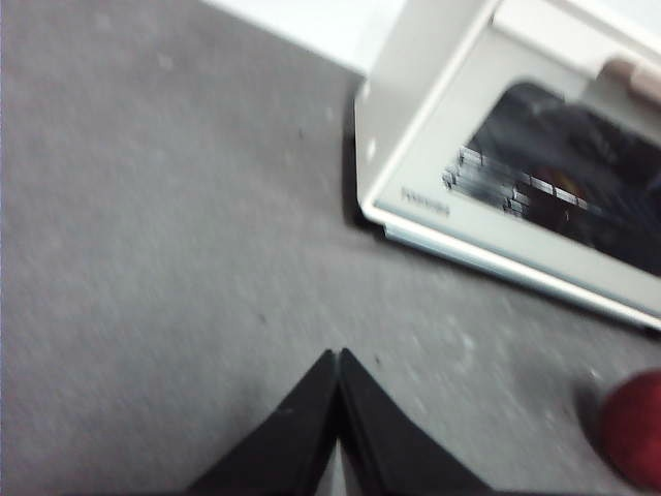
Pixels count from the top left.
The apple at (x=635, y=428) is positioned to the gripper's right.
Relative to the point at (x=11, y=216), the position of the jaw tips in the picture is lower.
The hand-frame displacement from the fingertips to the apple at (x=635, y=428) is 7.2 inches to the right, 5.3 inches down and 5.1 inches forward.
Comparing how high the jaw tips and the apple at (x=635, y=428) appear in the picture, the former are higher.
